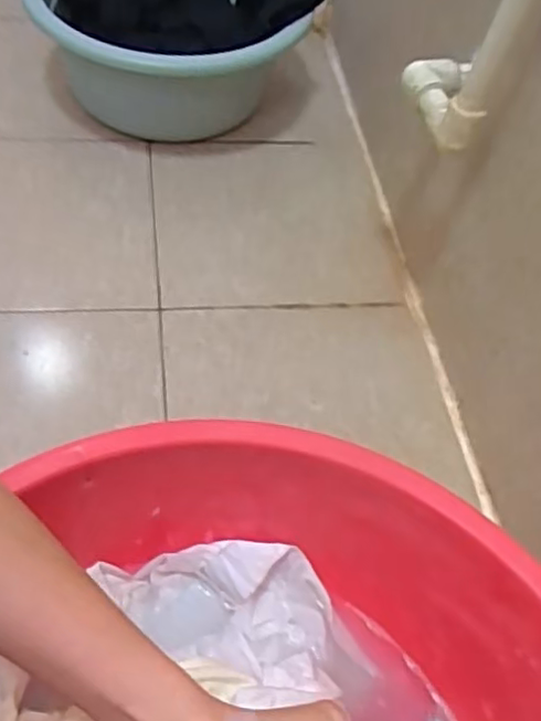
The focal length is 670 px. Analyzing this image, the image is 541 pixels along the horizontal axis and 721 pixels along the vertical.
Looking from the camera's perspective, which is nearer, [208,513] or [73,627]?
[73,627]

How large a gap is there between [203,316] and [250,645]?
38.7cm

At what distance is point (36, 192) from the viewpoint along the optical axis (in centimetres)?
88.0

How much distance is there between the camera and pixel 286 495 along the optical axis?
0.50 m

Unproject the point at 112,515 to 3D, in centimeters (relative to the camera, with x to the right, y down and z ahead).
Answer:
(-12.0, 11.7, 49.7)

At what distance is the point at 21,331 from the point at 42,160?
11.59 inches

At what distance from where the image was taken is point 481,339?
0.72 metres

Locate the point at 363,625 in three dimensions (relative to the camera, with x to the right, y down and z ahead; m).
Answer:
(0.077, 0.221, 0.560)

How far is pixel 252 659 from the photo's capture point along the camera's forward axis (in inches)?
20.48

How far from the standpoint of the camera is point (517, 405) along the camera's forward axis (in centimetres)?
65.7

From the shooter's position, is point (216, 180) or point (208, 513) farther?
point (216, 180)

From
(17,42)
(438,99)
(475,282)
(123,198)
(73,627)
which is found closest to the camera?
(73,627)

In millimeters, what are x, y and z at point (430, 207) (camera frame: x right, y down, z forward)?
(188, -183, 836)

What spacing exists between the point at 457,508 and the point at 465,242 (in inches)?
15.07

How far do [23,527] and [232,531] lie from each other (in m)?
0.24

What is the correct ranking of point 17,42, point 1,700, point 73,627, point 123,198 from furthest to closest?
point 17,42 > point 123,198 > point 1,700 > point 73,627

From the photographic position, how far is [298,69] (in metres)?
1.11

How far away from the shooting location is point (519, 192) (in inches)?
25.82

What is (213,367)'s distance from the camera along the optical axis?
767 mm

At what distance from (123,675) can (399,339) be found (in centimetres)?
56.6

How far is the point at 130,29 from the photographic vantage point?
95.1 cm

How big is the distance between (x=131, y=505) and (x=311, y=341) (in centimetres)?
35.8
